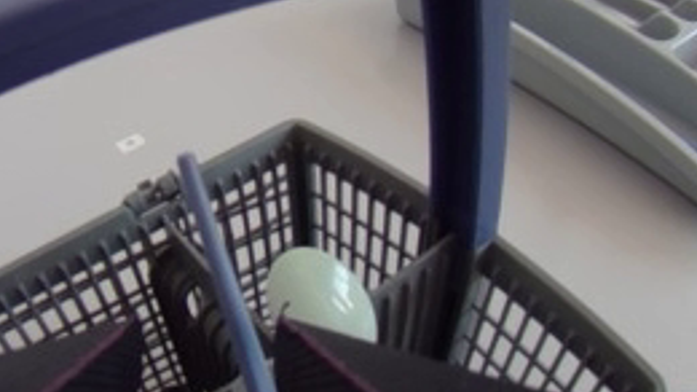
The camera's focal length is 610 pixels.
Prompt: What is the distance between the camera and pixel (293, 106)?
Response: Roughly 0.428 m.

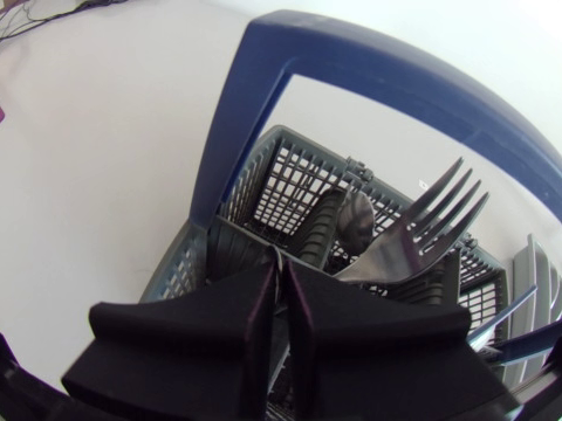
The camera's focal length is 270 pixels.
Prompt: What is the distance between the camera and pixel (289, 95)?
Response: Roughly 0.377 m.

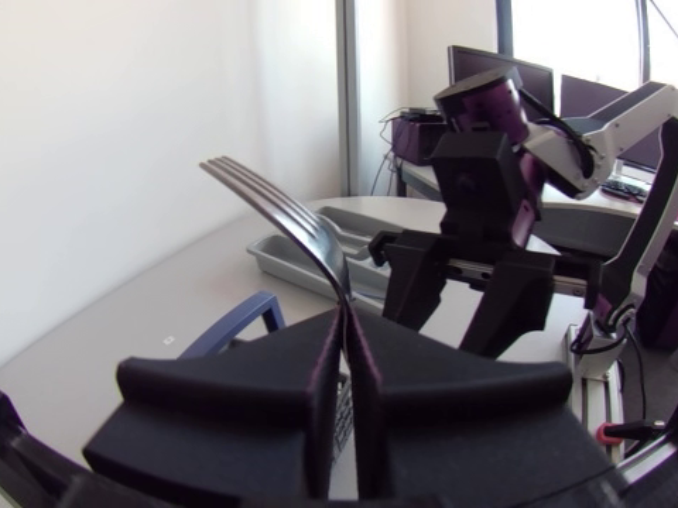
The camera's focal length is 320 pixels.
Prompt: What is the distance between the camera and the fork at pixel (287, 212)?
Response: Roughly 0.098 m.

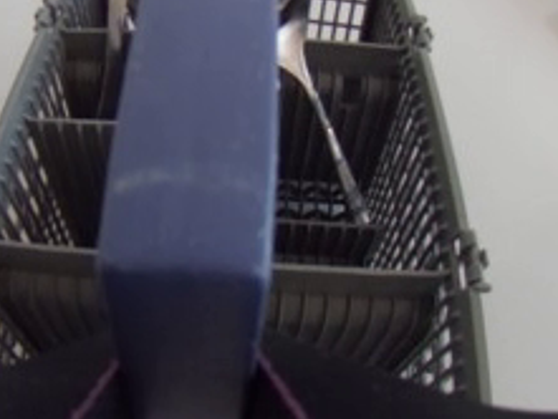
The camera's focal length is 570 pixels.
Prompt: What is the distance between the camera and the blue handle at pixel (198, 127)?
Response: Roughly 0.059 m.

